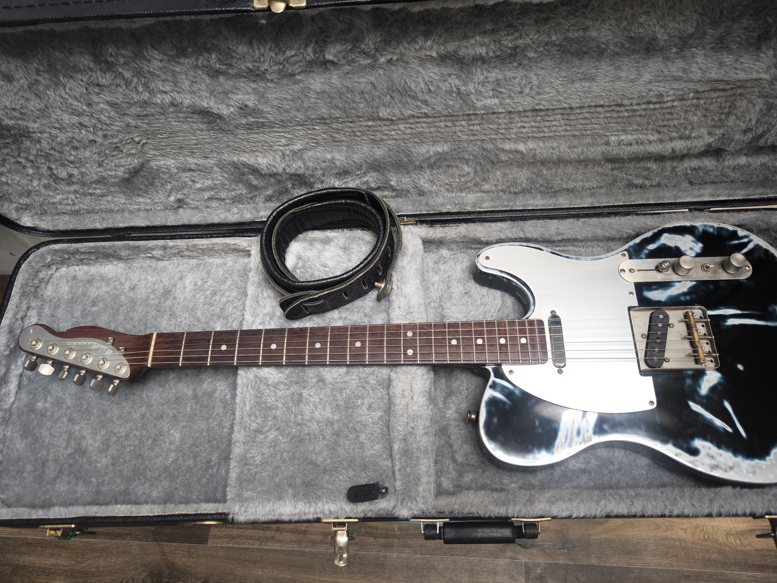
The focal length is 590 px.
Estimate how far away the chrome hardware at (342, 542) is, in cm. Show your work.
Opposite edges: (340, 518), (340, 566)
Physical span ≈ 5.0 cm
Span in pixels = 566 − 518 = 48 px
Distance from the camera = focal length × physical span ÷ span in pixels = 590 × 5.0 ÷ 48 = 61.5 cm
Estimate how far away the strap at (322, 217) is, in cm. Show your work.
Opposite edges: (260, 250), (399, 250)
Physical span ≈ 17.7 cm
Span in pixels = 399 − 260 = 139 px
Distance from the camera = focal length × physical span ÷ span in pixels = 590 × 17.7 ÷ 139 = 75.1 cm
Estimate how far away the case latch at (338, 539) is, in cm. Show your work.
Opposite edges: (340, 518), (340, 566)
Physical span ≈ 5.0 cm
Span in pixels = 566 − 518 = 48 px
Distance from the camera = focal length × physical span ÷ span in pixels = 590 × 5.0 ÷ 48 = 61.5 cm
